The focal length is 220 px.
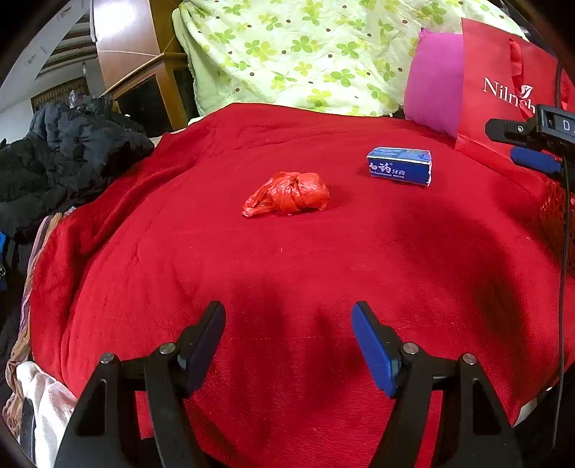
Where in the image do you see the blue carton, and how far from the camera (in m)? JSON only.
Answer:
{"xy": [399, 169], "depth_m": 0.254}

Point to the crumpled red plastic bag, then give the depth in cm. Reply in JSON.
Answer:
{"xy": [287, 194], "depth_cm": 24.8}

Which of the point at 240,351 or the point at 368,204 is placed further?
the point at 368,204

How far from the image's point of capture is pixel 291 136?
49.9cm

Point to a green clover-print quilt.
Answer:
(294, 54)

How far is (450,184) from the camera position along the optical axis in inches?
10.27

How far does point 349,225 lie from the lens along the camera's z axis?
9.35 inches

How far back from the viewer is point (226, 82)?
0.770 m

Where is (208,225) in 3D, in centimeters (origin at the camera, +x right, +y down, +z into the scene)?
(-10.9, -3.0, 29.0)

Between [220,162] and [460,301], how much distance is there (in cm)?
49.9

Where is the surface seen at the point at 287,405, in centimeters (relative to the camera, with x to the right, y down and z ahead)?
(0.0, 11.7, 13.4)

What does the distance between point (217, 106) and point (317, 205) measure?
928mm

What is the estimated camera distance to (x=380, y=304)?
16.8 cm

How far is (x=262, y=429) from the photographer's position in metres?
0.125

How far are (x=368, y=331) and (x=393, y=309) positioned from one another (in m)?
0.090

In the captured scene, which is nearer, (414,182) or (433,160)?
(414,182)

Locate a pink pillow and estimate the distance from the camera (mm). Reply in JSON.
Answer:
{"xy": [435, 94], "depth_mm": 385}

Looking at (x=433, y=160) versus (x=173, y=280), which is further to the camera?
(x=433, y=160)

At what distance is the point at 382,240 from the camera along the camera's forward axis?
21.2 cm

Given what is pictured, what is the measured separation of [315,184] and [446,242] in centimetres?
16.0

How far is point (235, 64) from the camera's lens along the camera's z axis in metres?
0.641
